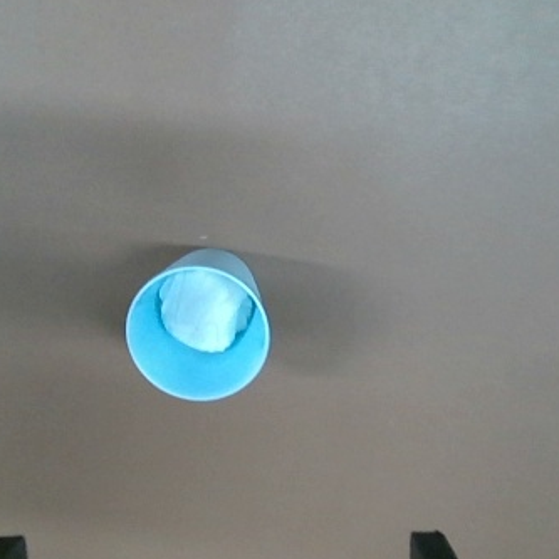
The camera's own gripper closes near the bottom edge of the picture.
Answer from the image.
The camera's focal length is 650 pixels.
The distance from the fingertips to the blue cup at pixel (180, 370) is 22.2 centimeters.
